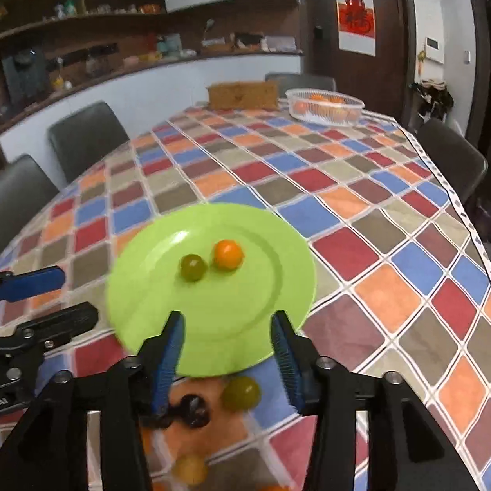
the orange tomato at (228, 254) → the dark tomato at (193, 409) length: 6.0 in
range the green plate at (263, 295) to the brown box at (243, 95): 30.7 in
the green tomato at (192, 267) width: 1.1 in
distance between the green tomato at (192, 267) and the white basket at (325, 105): 23.1 in
